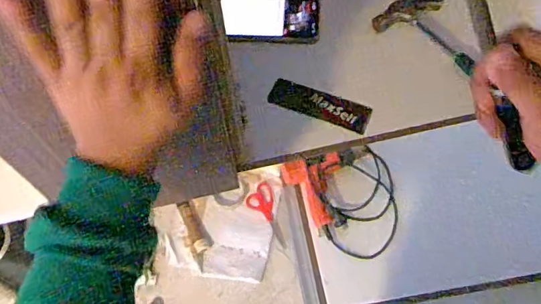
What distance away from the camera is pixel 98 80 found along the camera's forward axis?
1.029ft

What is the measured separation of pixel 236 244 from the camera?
1.172m

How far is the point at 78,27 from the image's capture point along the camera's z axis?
0.958ft

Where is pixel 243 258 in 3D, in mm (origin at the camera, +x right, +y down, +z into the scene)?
(-65, 257, 1153)

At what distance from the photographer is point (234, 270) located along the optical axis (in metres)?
1.139

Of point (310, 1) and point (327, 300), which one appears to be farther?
point (327, 300)

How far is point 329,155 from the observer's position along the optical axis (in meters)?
1.155

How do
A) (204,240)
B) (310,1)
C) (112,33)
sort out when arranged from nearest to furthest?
(112,33), (310,1), (204,240)

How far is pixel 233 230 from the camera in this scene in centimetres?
118.7

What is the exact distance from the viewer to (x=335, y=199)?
44.89 inches

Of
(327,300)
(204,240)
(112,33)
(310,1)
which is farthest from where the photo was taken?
(204,240)

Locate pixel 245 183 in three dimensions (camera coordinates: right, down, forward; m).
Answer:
(-0.065, 0.082, 1.240)

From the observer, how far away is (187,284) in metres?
1.121

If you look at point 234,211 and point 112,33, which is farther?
point 234,211

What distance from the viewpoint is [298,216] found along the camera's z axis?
116.2cm

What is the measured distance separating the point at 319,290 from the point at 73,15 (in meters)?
0.905

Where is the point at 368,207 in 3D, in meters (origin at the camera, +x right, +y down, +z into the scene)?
(0.237, 0.133, 1.157)

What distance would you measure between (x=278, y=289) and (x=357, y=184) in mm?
312

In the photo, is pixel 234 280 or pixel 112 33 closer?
pixel 112 33

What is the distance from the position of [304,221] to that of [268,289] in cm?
17.7

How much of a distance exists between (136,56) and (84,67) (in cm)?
3.3

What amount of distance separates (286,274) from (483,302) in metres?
0.443

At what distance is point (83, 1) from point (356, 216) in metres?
0.948
